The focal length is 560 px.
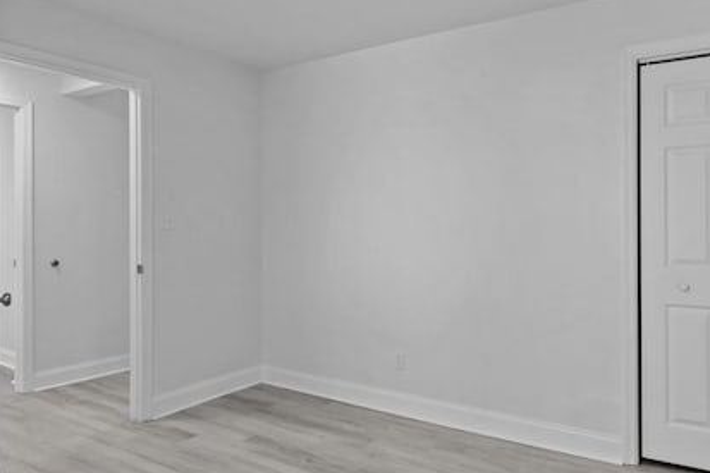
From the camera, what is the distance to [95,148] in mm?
4915

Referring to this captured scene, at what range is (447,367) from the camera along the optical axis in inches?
142

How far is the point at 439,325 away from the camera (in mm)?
3664

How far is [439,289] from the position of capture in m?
3.66

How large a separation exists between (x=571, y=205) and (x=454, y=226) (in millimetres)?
752

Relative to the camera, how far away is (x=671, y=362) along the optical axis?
288 centimetres

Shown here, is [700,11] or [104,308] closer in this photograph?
[700,11]

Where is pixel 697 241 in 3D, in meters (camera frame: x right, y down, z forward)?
(1.75, 0.03, 2.79)

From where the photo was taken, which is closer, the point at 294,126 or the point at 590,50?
the point at 590,50

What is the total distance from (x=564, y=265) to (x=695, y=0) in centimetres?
151

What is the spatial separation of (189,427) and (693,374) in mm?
2925

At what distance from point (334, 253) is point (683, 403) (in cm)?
240

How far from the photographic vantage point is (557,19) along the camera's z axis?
314cm

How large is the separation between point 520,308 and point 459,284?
42 centimetres

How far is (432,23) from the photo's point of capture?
3419 millimetres

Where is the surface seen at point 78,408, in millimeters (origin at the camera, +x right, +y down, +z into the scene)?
(-1911, 1189, 4024)

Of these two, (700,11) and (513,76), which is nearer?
(700,11)

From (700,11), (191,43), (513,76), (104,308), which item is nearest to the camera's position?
(700,11)

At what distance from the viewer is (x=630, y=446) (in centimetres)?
293

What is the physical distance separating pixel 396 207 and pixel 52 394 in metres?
2.95

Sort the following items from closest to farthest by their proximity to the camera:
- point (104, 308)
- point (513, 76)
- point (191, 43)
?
point (513, 76) → point (191, 43) → point (104, 308)

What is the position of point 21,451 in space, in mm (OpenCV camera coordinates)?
(-1851, 1195, 3254)

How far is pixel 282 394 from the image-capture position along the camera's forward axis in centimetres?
427
